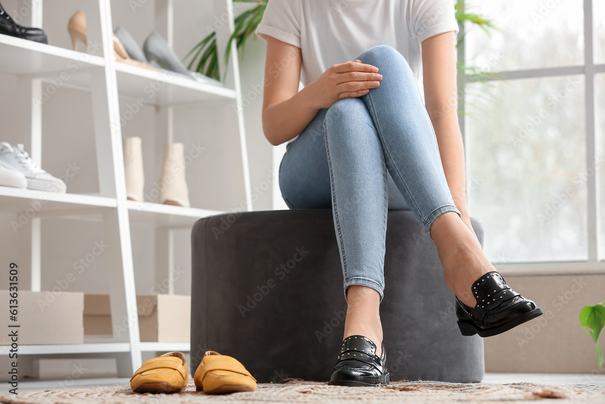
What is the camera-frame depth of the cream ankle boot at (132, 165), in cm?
394.9
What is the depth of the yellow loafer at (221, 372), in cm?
259.6
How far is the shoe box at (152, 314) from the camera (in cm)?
382.6
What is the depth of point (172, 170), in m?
4.14
